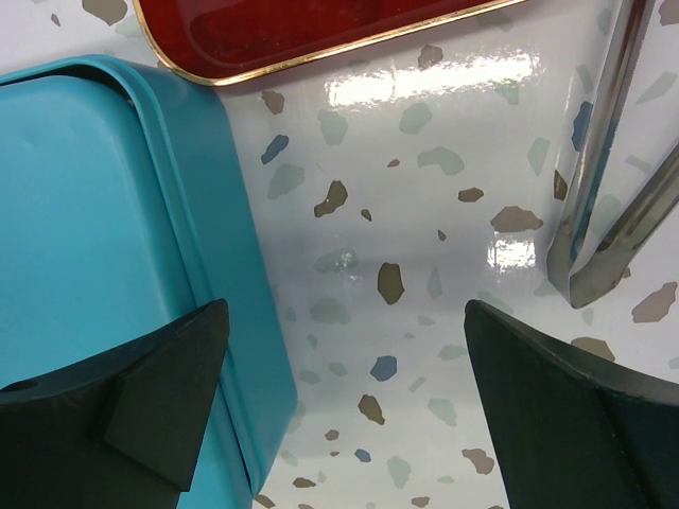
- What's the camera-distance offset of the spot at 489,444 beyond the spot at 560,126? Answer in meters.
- 0.048 m
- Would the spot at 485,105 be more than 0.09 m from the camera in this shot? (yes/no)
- yes
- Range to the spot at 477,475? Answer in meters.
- 0.221 m
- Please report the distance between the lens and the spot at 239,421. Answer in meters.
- 0.164 m
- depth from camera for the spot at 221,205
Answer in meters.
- 0.168 m
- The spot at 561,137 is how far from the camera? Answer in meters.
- 0.167 m
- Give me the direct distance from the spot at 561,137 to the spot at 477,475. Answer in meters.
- 0.174 m
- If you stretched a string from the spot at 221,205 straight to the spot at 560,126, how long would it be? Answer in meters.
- 0.140 m
